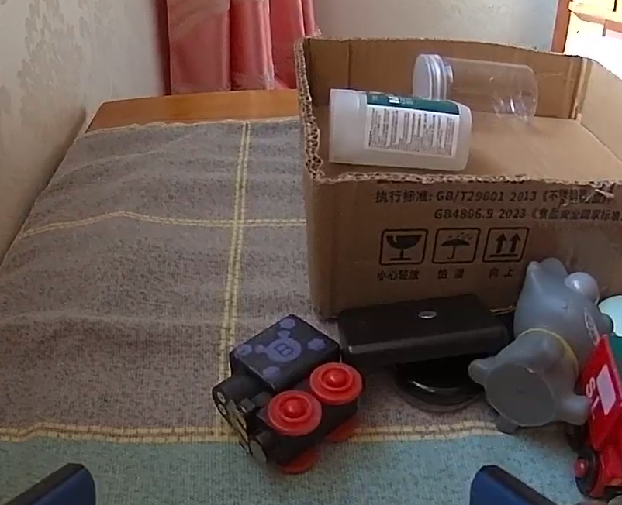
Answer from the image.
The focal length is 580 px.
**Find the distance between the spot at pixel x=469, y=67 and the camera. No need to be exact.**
approximately 42 centimeters

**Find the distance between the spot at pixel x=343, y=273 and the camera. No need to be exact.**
approximately 26 centimeters

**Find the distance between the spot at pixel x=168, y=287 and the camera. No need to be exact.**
approximately 29 centimeters

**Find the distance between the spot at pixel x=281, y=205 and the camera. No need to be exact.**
approximately 36 centimeters

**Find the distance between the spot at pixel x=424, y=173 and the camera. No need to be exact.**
approximately 35 centimeters

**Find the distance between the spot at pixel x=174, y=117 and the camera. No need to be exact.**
approximately 48 centimeters

